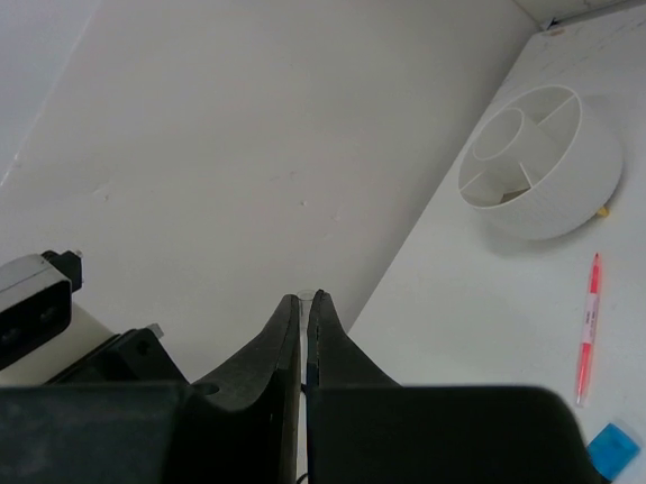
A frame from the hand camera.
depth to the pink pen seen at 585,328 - 39.4 centimeters.
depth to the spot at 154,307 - 68.5 centimeters.
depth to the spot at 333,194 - 72.0 centimeters.
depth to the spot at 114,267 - 65.7 centimeters.
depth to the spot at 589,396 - 36.4 centimeters.
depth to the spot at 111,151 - 62.5 centimeters.
